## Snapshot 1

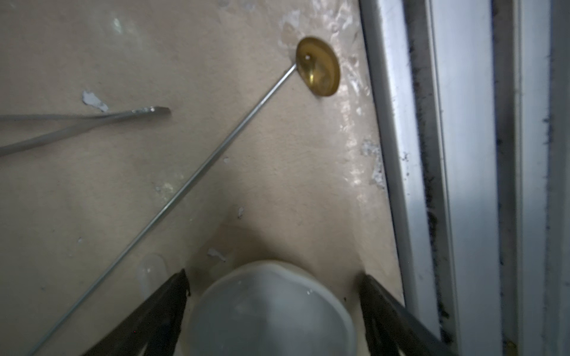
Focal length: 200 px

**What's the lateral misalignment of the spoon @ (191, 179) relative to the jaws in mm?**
36 mm to the left

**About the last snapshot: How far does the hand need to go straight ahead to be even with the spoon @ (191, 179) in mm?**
~17 mm

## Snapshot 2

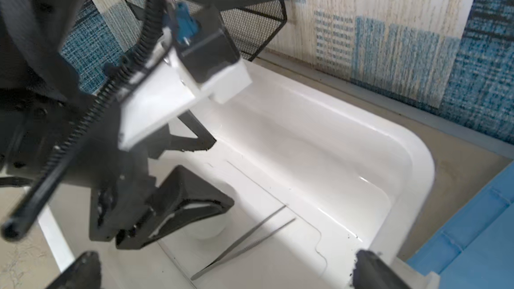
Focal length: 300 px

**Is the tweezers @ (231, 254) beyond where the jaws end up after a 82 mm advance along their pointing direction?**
Yes

